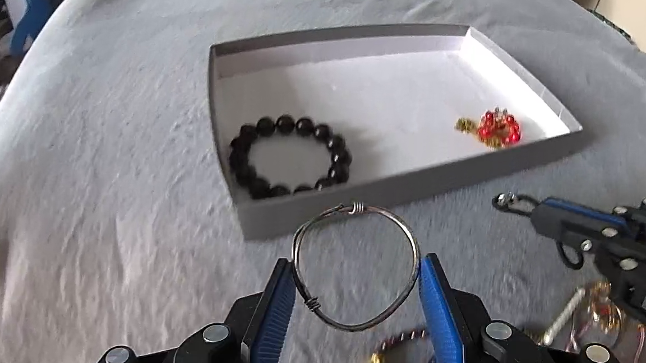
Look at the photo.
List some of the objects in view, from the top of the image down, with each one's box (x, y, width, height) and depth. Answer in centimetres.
- gray cardboard box lid: [209, 25, 373, 215], 32.2 cm
- red bead bracelet: [455, 108, 67, 41], 27.0 cm
- black bead bracelet: [229, 114, 123, 85], 21.3 cm

